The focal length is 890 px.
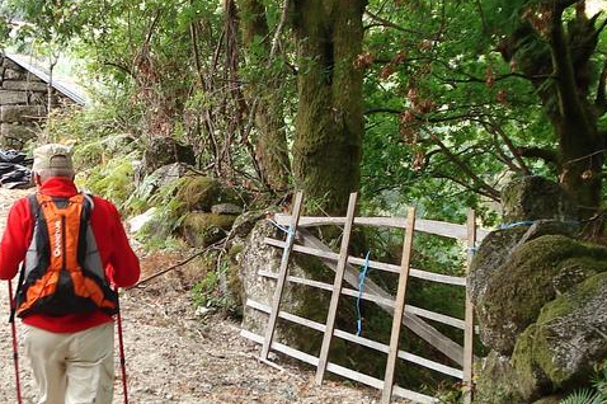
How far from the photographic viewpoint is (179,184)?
1241 cm

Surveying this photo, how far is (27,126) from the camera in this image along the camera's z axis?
2003 centimetres

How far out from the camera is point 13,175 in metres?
16.9

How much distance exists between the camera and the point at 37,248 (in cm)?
449

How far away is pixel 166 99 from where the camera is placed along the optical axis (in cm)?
1330

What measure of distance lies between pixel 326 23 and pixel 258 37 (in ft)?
4.05

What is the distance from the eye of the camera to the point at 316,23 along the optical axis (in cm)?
928

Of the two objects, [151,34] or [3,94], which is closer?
[151,34]

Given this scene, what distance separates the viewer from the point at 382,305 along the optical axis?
8333 millimetres

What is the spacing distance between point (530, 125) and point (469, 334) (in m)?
6.14

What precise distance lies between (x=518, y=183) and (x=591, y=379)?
1.76 m

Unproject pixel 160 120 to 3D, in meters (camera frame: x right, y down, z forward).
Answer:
(-2.19, -1.25, 13.50)

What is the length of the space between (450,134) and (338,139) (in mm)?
3161

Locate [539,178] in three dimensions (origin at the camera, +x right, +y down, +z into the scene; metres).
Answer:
(1.58, -0.15, 6.11)

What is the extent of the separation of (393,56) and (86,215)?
648cm

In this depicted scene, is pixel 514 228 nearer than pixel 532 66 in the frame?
Yes

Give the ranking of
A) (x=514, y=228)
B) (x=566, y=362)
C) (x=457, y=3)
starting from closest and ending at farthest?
(x=566, y=362)
(x=514, y=228)
(x=457, y=3)

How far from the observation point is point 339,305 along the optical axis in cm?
894

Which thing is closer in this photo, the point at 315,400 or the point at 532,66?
the point at 315,400

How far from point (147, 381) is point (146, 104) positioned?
6708 millimetres

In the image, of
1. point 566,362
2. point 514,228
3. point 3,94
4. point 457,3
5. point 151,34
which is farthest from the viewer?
point 3,94

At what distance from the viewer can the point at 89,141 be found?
16.9 m

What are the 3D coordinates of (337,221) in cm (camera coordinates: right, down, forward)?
(32, 19, 862)
